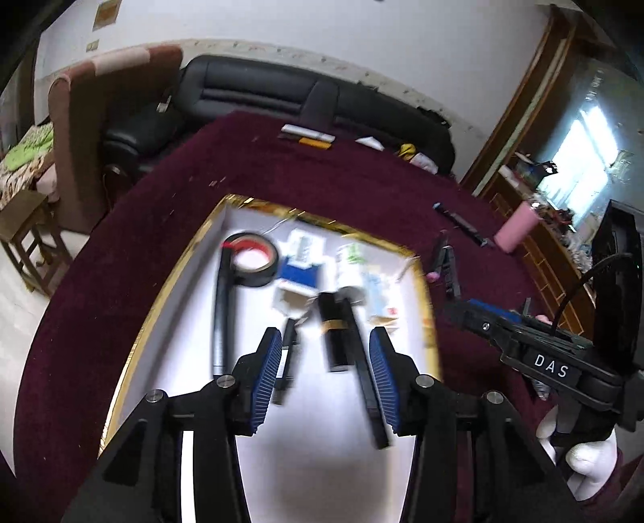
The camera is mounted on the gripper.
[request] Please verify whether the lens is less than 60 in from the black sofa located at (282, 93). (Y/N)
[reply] Y
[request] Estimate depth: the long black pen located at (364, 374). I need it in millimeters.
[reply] Roughly 191 mm from the viewpoint.
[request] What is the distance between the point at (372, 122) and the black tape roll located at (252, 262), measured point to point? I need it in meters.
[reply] Around 1.367 m.
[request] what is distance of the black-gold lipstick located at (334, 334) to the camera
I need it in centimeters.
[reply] Looks like 20.6 cm.
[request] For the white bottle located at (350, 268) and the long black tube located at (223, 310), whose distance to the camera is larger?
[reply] Probably the white bottle.
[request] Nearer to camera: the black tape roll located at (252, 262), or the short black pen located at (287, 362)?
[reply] That would be the short black pen.
